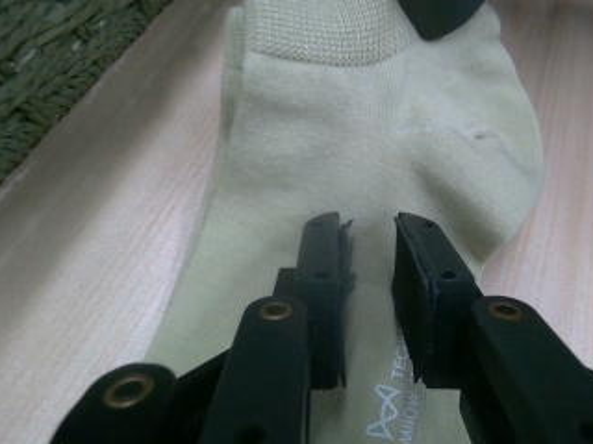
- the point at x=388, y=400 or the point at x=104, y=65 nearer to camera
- the point at x=388, y=400
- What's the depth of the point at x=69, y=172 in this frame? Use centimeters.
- 11.9 cm
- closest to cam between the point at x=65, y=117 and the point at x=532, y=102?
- the point at x=65, y=117
